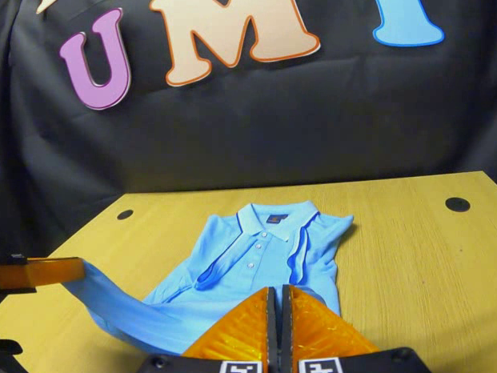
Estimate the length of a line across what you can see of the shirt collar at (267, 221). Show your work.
Real size ≈ 13.9 cm
Edge pixels: (239, 223), (310, 220)
Apparent size = √((310 - 239)² + (223 - 220)²) = 71 px
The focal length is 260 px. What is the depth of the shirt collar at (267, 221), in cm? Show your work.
Distance = focal length × real size / apparent size = 260 × 13.9 / 71 = 50.9 cm
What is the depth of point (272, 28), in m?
0.449
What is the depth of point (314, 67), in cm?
48.3
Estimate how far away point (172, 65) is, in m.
0.500
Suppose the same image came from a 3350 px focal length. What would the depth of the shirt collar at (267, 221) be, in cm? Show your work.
Distance = focal length × real size / apparent size = 3350 × 13.9 / 71 = 655.8 cm
